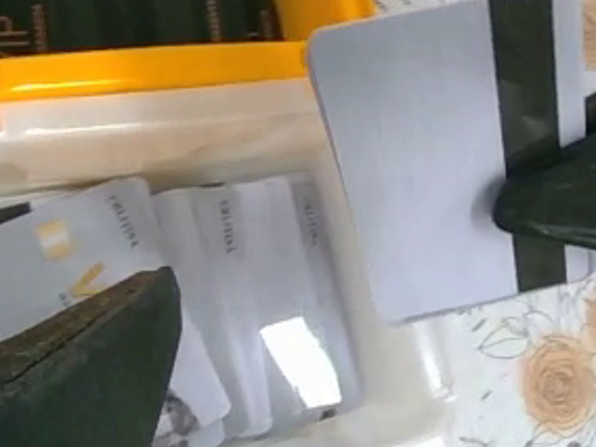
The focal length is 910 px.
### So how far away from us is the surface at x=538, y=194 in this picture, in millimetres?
192 mm

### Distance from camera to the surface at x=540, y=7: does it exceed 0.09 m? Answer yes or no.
Yes

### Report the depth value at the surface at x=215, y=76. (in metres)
0.256 m

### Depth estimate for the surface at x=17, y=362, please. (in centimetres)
10.7 cm

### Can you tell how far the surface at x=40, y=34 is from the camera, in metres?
0.304 m

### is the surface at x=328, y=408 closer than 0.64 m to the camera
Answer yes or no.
Yes

